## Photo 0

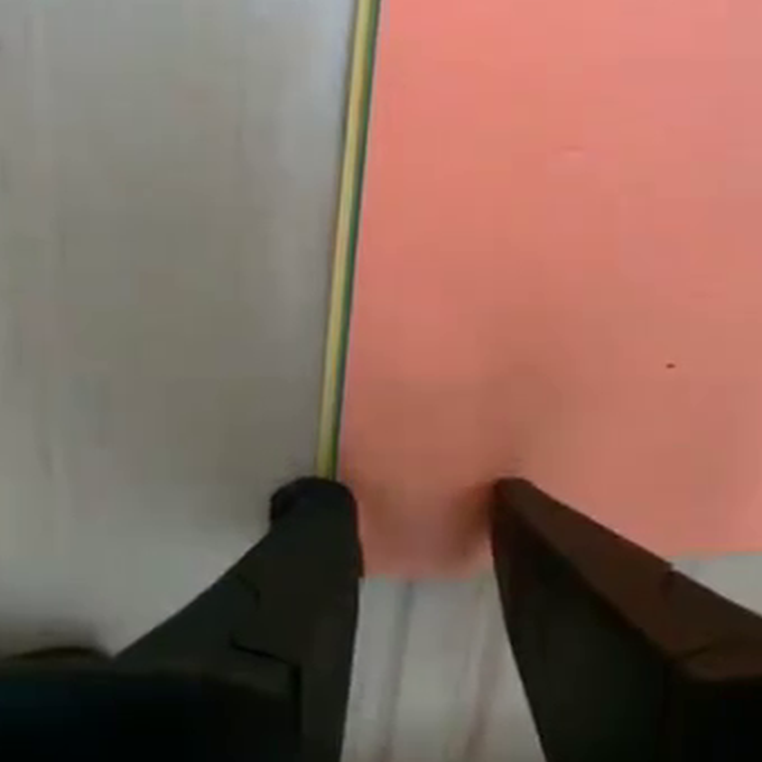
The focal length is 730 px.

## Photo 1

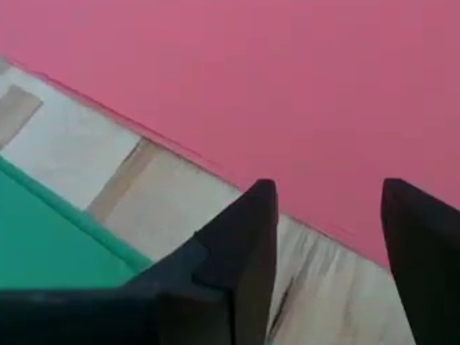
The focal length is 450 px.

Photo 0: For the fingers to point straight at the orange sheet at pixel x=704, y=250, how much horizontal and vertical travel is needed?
3.7 centimeters to the right and 3.8 centimeters up.
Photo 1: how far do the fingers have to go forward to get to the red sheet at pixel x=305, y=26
10.7 centimeters more.
